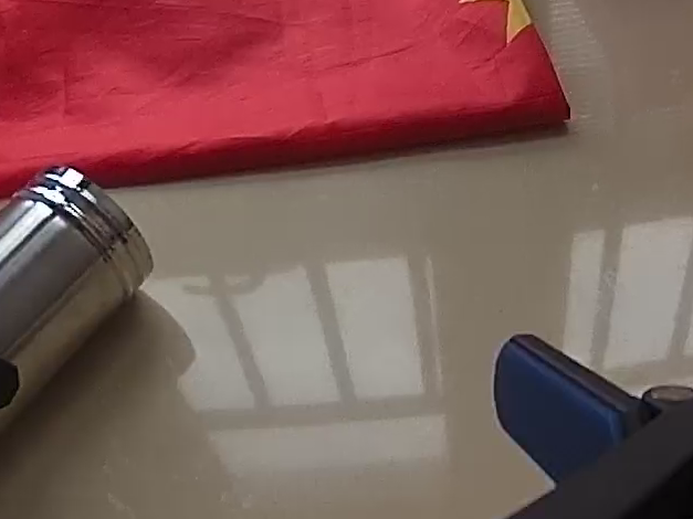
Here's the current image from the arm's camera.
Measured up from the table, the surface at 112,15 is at 1.7 centimetres.
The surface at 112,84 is 0.0 centimetres above the table.
